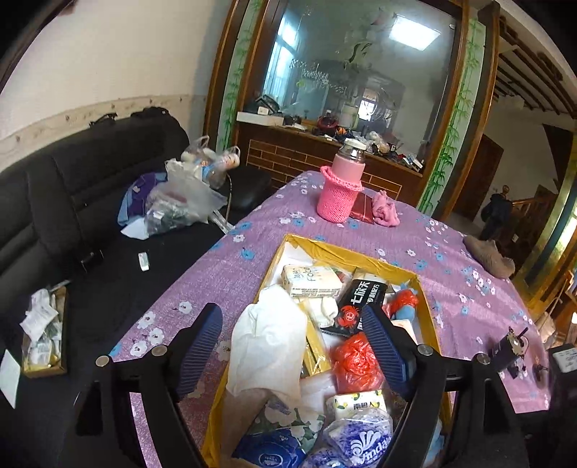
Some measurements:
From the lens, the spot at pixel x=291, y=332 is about 7.4 in away.
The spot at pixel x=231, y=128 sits 50.5 in from the camera.
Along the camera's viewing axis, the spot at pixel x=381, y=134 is 45.9 in out.
